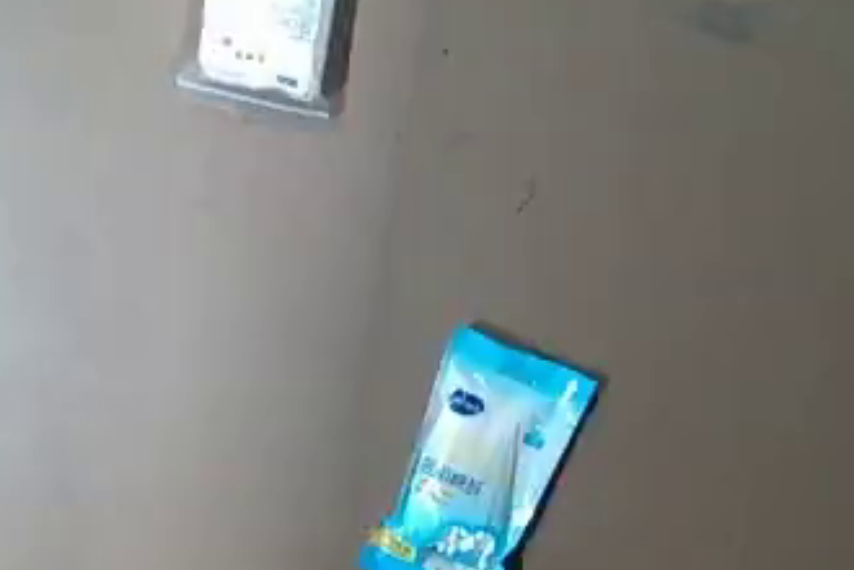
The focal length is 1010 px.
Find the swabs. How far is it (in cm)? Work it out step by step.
Pixel: (482, 467)
Opposite edges: (416, 446), (544, 501)
Apparent span = √((544 - 416)² + (501 - 446)²) = 139 px
True span ≈ 8.9 cm
Distance = focal length × true span / apparent span = 1010 × 8.9 / 139 = 64.7 cm
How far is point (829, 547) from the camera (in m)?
0.634
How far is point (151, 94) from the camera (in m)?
0.613
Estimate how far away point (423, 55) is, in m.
0.590
